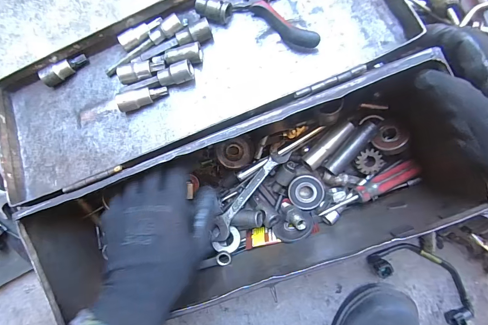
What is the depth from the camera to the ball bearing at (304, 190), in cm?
40.4
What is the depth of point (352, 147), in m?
0.370
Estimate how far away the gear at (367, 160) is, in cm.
37.8
